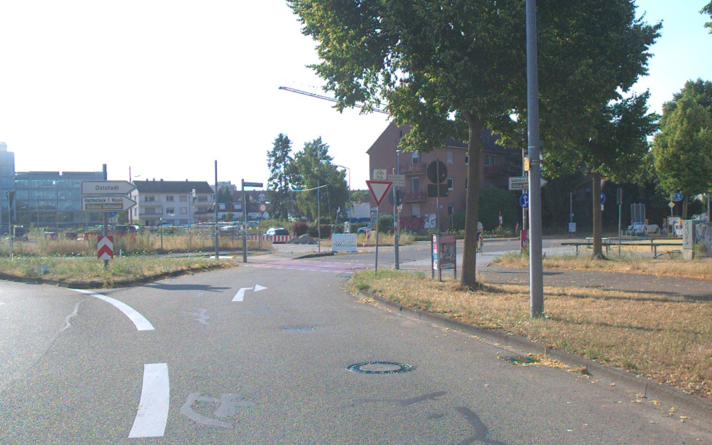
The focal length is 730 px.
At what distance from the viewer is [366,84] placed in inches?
712

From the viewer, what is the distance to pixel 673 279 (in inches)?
679

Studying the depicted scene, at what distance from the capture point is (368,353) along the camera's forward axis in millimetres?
8906

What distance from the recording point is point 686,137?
58.4m

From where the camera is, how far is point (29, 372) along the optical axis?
26.0 ft

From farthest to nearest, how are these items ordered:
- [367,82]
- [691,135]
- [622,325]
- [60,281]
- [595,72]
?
[691,135] → [60,281] → [367,82] → [595,72] → [622,325]

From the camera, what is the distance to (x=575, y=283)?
57.7ft

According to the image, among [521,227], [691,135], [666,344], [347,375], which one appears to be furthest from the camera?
[521,227]

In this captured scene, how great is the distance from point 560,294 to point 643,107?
39.5 ft

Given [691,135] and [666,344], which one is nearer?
[666,344]

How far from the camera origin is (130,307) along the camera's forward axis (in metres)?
14.5

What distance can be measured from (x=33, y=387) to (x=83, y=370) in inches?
36.2

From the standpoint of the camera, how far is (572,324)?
33.8 feet

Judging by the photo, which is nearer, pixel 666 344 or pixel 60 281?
pixel 666 344

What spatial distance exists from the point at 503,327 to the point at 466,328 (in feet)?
2.82

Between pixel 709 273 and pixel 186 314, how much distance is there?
1271 cm

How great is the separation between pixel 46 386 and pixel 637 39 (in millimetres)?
11502

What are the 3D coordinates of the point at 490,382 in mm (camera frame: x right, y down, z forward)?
(1313, 1486, 7076)

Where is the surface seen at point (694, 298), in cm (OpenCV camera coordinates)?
(604, 128, 1289)

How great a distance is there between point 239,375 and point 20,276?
63.0 ft

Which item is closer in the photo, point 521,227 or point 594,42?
point 594,42

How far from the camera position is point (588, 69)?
1283 cm

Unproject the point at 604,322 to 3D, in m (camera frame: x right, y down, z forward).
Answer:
(3.54, 1.36, 10.30)
